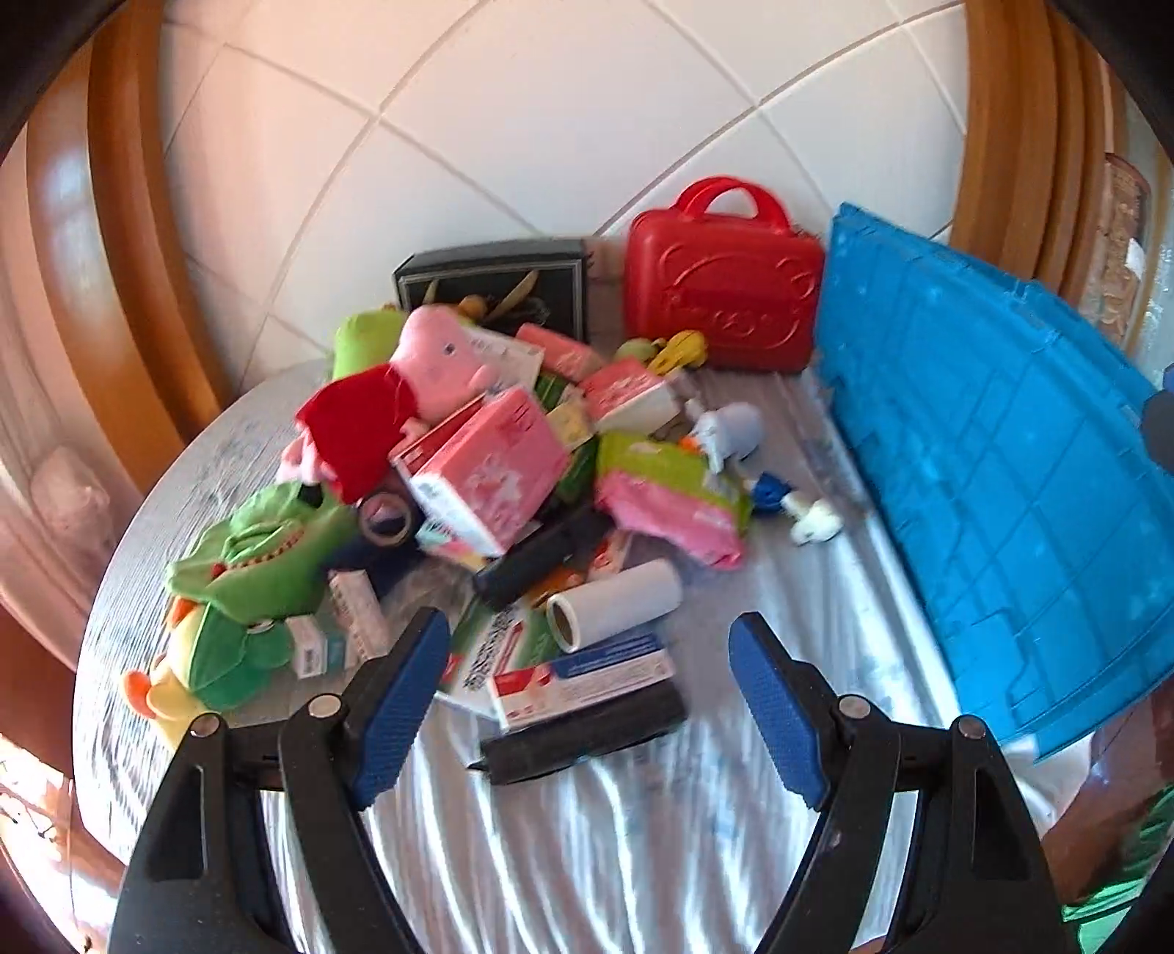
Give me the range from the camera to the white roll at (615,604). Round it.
34cm
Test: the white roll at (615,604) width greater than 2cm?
yes
